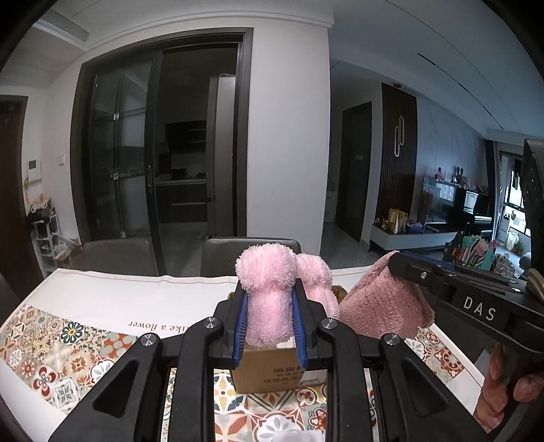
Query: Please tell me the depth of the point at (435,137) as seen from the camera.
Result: Around 2.20 meters
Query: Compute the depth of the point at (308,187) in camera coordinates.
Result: Around 1.48 meters
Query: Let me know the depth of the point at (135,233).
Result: Around 1.52 meters
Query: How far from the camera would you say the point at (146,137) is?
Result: Around 1.26 meters
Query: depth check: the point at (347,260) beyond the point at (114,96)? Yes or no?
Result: Yes
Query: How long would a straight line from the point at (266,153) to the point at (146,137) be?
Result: Around 0.92 meters
